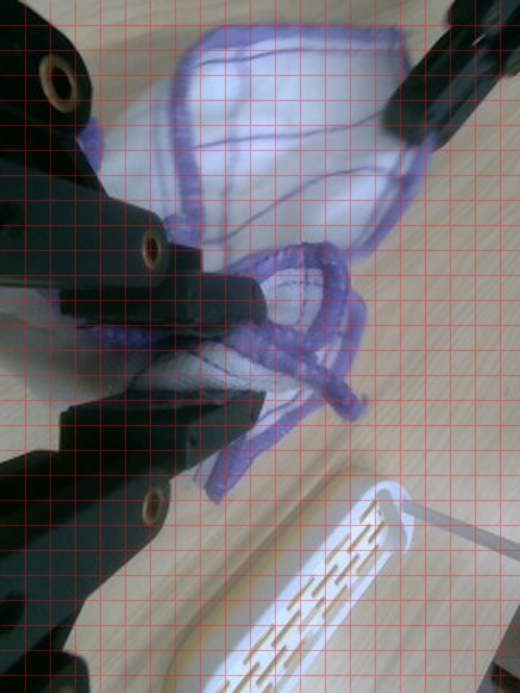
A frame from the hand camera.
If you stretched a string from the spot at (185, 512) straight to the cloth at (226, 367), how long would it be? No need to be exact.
15cm
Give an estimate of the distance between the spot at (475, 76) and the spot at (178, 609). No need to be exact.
26cm
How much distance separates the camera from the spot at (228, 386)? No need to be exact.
9cm
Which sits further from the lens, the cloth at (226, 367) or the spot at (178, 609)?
the spot at (178, 609)
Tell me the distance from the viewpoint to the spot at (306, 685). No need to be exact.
29cm
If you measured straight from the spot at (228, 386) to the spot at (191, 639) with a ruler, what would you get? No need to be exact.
19cm
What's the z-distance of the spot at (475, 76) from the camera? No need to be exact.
17cm
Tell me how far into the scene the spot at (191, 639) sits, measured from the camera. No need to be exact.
23cm
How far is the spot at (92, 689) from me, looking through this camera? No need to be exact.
21cm
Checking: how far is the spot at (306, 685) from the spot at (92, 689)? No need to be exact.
14cm
